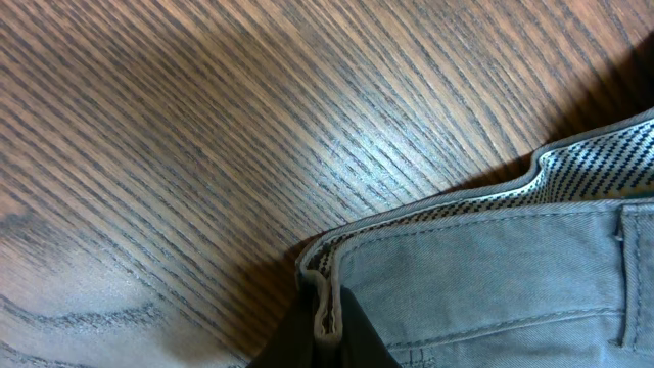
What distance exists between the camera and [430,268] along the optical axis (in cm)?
9.9

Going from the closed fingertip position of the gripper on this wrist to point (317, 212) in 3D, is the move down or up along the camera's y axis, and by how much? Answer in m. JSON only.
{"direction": "up", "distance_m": 0.026}

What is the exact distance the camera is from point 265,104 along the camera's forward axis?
3.68 inches

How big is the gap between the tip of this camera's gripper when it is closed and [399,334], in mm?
25

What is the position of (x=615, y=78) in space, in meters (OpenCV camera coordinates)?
(0.098, -0.036, 0.112)

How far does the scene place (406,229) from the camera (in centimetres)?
9.6

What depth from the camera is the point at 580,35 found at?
0.108 meters

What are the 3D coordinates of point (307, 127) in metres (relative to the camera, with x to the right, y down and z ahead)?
(-0.006, -0.017, 0.096)

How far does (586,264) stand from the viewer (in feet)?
0.338

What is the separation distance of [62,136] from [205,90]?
38 mm

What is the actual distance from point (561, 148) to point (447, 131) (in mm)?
37

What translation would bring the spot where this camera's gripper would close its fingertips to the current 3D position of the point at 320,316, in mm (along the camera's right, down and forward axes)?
(-1, -4, -21)

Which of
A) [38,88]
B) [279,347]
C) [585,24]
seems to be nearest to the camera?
[279,347]

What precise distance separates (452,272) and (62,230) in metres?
0.110

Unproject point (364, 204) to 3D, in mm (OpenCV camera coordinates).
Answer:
(11, 6, 101)

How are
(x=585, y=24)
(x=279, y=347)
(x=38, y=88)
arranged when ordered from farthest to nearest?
(x=585, y=24) → (x=38, y=88) → (x=279, y=347)

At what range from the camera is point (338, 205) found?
99mm

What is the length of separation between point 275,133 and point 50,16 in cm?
6.3

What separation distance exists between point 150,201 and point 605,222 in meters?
0.134

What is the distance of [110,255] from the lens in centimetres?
9.0

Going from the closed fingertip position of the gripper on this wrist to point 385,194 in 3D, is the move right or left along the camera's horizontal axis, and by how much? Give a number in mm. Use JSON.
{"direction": "right", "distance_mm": 19}

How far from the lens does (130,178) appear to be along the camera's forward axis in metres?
0.089

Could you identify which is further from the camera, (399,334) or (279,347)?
(399,334)

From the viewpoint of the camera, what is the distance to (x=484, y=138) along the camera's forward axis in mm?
105

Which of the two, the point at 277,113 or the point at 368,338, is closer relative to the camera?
the point at 368,338

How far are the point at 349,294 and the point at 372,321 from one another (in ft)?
0.058

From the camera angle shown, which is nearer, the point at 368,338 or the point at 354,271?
the point at 368,338
